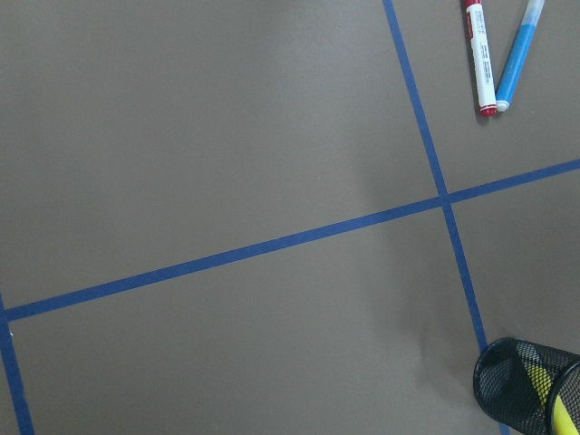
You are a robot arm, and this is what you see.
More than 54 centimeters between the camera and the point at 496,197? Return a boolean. False
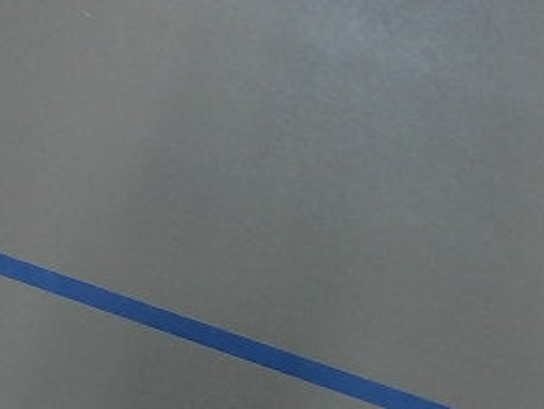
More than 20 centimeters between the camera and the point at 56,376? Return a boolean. True
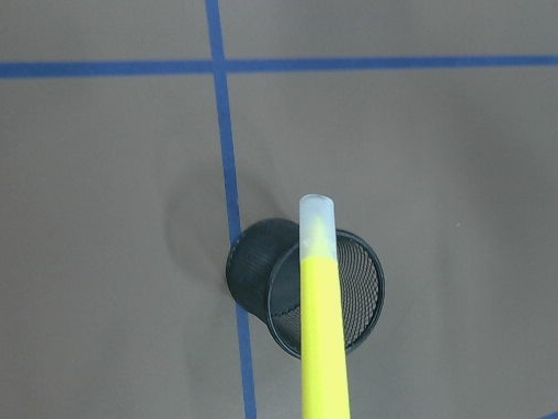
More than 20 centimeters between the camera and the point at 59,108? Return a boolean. True
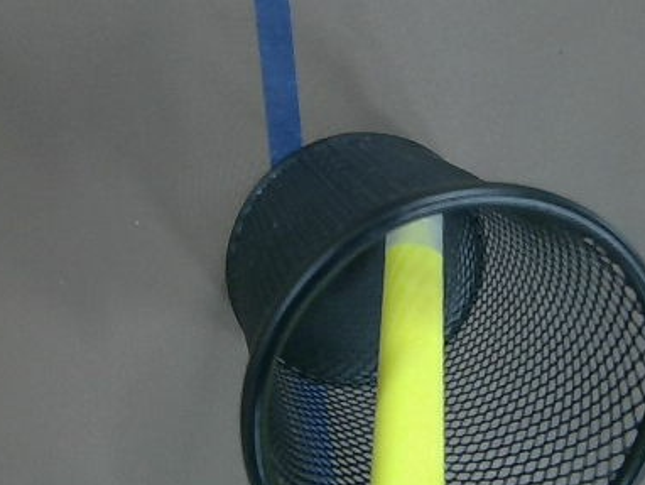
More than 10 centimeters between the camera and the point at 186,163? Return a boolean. True
